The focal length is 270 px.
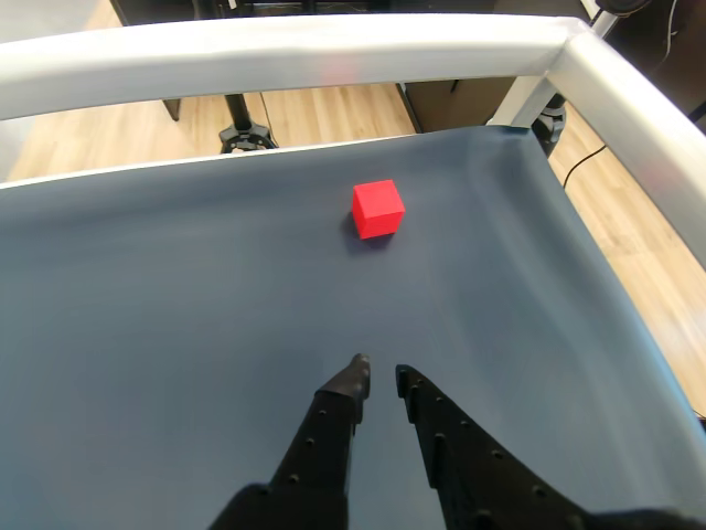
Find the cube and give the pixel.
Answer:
(376, 210)

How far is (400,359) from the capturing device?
0.22 m
